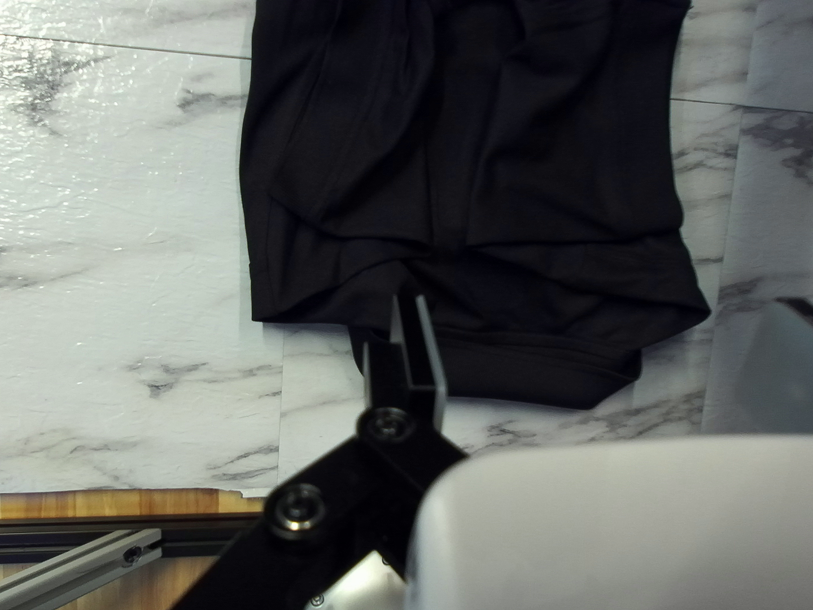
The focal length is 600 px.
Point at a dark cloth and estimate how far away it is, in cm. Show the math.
Pixel: (458, 177)
Edge pixels: (243, 204), (680, 204)
Size in pixels = 680 − 243 = 437 px
Physical size ≈ 27.8 cm
Distance from the camera = focal length × physical size ÷ size in pixels = 600 × 27.8 ÷ 437 = 38.2 cm
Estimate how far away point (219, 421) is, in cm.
38.5
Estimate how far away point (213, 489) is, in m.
0.39
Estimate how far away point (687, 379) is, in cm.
43.0
